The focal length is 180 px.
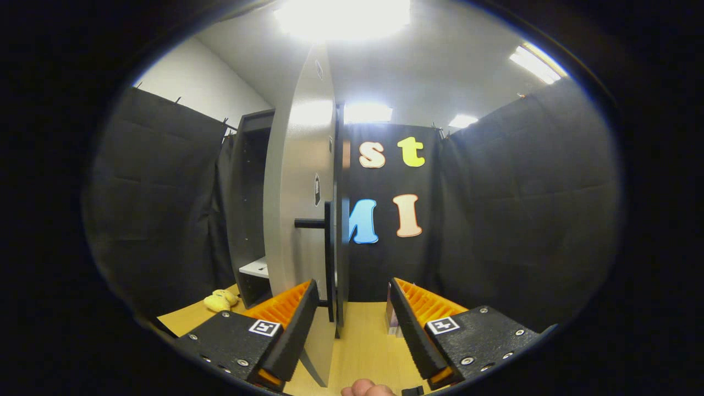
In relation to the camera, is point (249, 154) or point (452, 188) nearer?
point (249, 154)

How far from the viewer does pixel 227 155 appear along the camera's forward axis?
1.125 metres

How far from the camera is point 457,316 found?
6.8 cm

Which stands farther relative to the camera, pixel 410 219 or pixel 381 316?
pixel 410 219

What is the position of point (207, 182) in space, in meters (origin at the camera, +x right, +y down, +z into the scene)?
(-1.108, -0.191, 0.992)

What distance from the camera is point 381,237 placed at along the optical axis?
3.488 ft

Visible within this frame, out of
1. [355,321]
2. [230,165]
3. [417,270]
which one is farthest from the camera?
[417,270]

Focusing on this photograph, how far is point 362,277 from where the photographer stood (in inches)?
40.21

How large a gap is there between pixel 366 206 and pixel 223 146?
1.319 metres

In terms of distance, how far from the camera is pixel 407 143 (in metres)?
1.193

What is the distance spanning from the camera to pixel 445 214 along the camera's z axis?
3.478ft

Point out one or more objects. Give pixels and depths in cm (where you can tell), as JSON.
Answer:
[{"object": "cabinet door", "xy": [300, 209]}, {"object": "dark cabinet", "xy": [247, 209]}, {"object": "pale shelf", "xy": [256, 268], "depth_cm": 52.4}, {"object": "dark bar handle", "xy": [321, 222]}, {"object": "black cloth wall", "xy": [528, 209]}, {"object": "wooden table", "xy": [366, 341]}]

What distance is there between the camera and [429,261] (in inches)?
40.80

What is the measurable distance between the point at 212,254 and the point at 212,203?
43.4 centimetres

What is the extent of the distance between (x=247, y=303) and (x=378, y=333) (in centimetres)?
52.7

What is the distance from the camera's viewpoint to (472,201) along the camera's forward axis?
905mm

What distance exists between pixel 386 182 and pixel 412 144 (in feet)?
1.314

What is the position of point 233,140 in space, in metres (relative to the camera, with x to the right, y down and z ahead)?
(-1.033, -0.623, 1.160)
